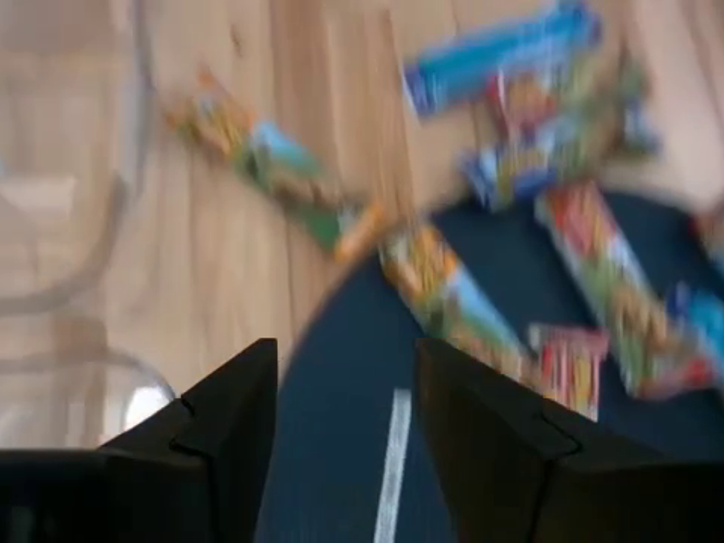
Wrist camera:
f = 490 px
Query: From the fingertips, how far forward (along the gripper axis) is the small white strip at pixel column 397, row 444? A rough figure will do.
Result: About 11 cm, forward only.
Query: in my own camera frame should I move up or down so I'm pointing straight at the small white strip at pixel column 397, row 444
Result: Down, in its own frame.
Query: How far sideways must you move the gripper to be aligned with the small white strip at pixel column 397, row 444? A rough figure will do.
Result: About 4 cm to the right, I think.
